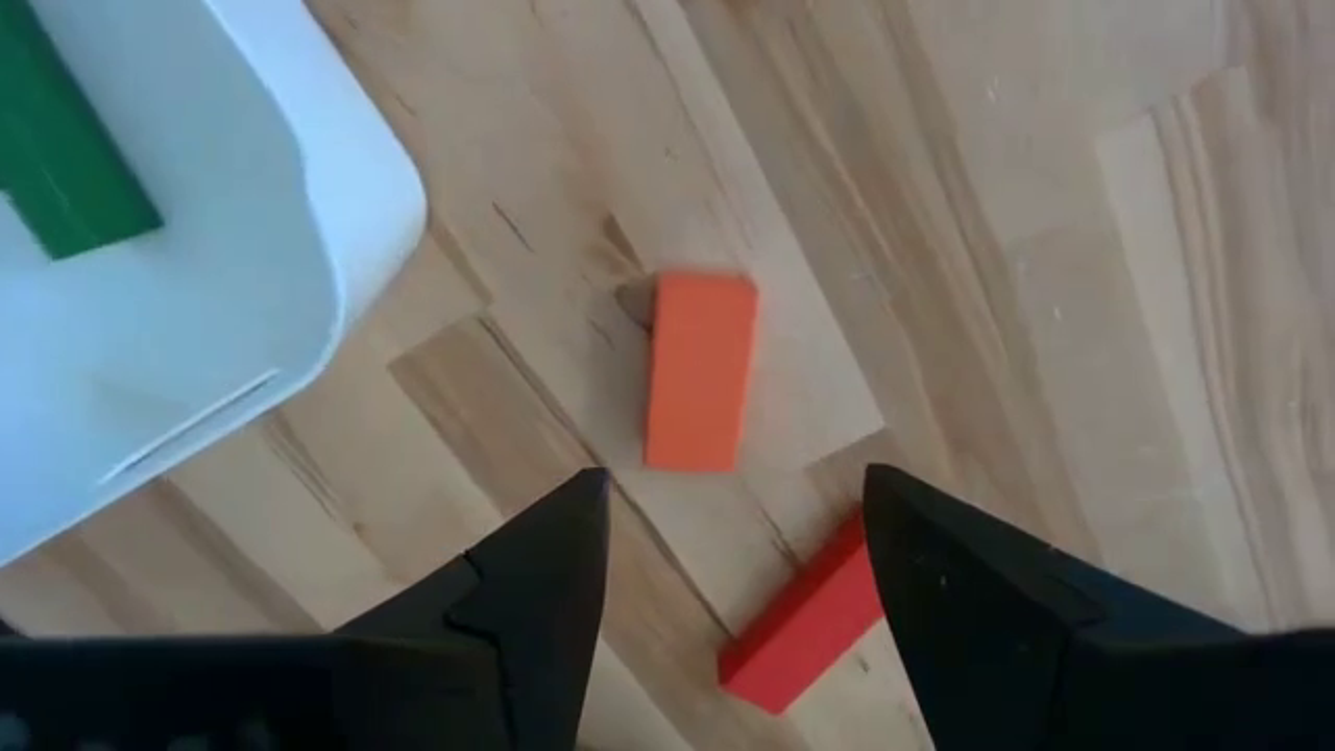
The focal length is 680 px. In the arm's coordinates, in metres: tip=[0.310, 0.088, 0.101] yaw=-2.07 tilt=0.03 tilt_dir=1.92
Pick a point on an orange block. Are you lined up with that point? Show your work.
Orange block: at (706, 303)
Where the gripper would land: (723, 319)
Error right in the image ≈ -0.005 m
Error up in the image ≈ 0.005 m
Image right, in the arm's axes = (cos(yaw), sin(yaw)) = (cos(-2.07), sin(-2.07)) = (-0.479, -0.878)
Image up, in the arm's axes = (-sin(yaw), cos(yaw)) = (0.878, -0.479)
Move = error right × image right + error up × image up = -0.005 × (-0.479, -0.878) + 0.005 × (0.878, -0.479) = (0.007, 0.002) m
Goal = tip + move = (0.310, 0.088) + (0.007, 0.002) = (0.317, 0.090) m
Length of the move = √(0.007² + 0.002²) = 0.007 m
Lined up (within 0.02 m)? 0.007 < 0.02, so yes
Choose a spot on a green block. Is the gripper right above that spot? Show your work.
Green block: at (67, 178)
Where the gripper would land: (723, 319)
Error right in the image ≈ -0.169 m
Error up in the image ≈ 0.041 m
Image right, in the arm's axes = (cos(yaw), sin(yaw)) = (cos(-2.07), sin(-2.07)) = (-0.479, -0.878)
Image up, in the arm's axes = (-sin(yaw), cos(yaw)) = (0.878, -0.479)
Move = error right × image right + error up × image up = -0.169 × (-0.479, -0.878) + 0.041 × (0.878, -0.479) = (0.117, 0.129) m
Goal = tip + move = (0.310, 0.088) + (0.117, 0.129) = (0.427, 0.217) m
Length of the move = √(0.117² + 0.129²) = 0.174 m
Lined up (within 0.02 m)? 0.174 ≥ 0.02, so no
